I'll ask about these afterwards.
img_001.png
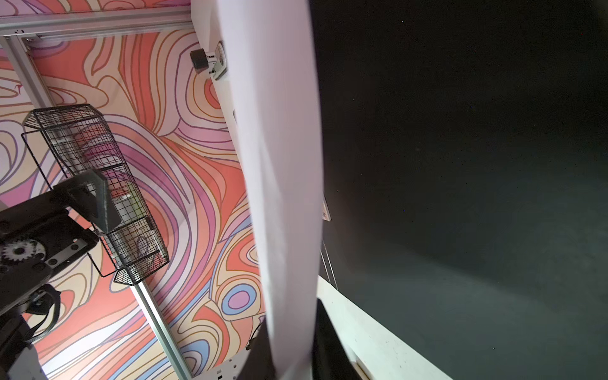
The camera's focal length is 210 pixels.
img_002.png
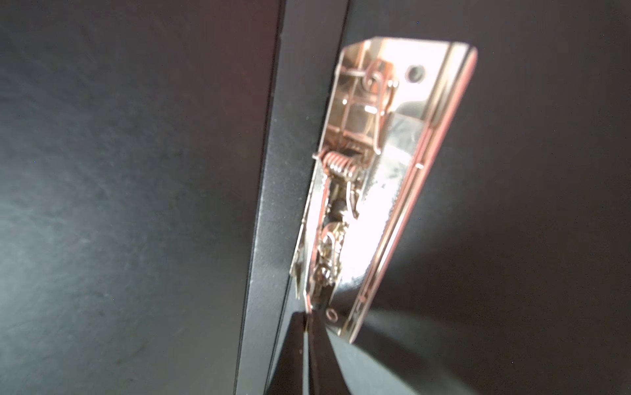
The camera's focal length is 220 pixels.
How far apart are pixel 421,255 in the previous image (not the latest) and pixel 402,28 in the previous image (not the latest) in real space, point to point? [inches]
About 5.1 inches
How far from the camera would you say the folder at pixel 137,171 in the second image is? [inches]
About 2.6 inches
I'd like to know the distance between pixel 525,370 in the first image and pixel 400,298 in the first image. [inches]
About 3.0 inches
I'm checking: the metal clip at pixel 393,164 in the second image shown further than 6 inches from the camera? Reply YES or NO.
NO
